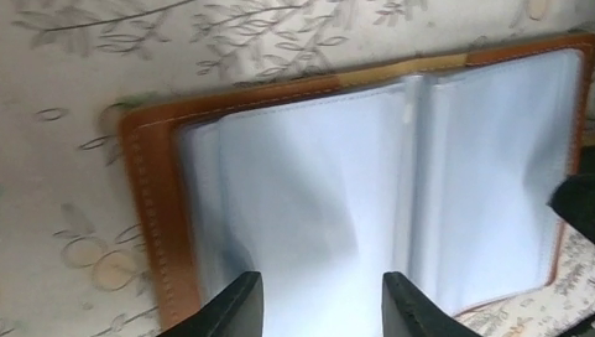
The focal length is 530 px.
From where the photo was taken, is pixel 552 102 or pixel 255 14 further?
pixel 552 102

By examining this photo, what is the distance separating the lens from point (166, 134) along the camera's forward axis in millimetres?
136

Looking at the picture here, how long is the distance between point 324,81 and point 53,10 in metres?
0.067

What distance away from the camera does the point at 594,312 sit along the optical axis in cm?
26.1

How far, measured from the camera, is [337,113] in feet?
0.489

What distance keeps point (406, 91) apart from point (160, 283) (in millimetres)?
90

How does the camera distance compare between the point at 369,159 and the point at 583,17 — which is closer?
the point at 369,159

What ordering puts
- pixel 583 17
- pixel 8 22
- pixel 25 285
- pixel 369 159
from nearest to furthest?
1. pixel 8 22
2. pixel 25 285
3. pixel 369 159
4. pixel 583 17

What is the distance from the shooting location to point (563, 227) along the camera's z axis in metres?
0.206

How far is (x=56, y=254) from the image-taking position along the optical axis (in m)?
0.137

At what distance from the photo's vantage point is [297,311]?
167 mm

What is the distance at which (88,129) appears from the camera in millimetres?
129

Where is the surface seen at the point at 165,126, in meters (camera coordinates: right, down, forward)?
(-0.032, -0.010, 0.135)

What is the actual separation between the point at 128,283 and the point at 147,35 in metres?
0.067

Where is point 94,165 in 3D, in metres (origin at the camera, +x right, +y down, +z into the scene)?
(-0.049, 0.000, 0.133)

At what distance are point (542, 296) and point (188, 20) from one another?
0.199 meters

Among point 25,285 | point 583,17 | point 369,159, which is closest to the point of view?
point 25,285

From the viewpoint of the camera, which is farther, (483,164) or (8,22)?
(483,164)

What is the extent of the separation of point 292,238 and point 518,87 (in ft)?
0.289

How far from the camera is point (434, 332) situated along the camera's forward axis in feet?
0.301

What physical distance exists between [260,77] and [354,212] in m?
0.051

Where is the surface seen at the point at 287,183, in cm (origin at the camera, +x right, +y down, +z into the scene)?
(-0.2, 0.5, 15.0)

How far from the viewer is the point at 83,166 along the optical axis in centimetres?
13.2
